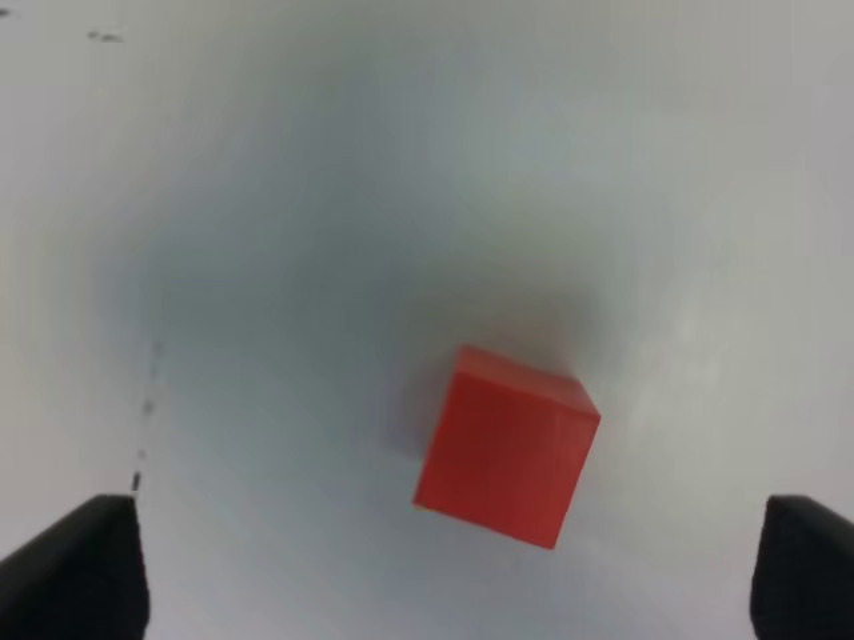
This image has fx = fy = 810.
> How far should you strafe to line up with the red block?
Right: 2.0 cm.
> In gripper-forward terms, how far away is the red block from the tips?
8.8 cm.
